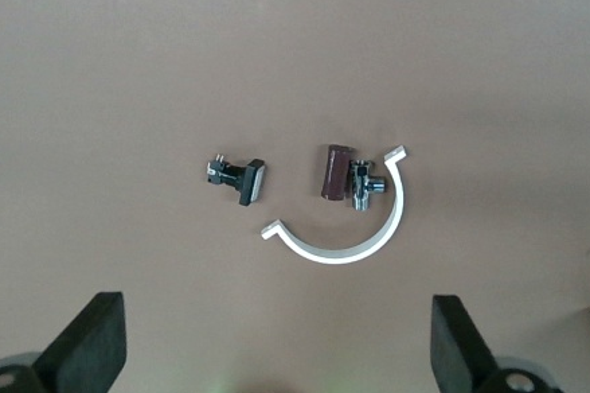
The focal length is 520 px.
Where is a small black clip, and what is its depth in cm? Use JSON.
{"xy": [241, 176], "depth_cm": 61.2}
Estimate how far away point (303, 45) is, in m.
0.60
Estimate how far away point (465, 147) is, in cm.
61.8
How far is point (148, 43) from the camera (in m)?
0.60
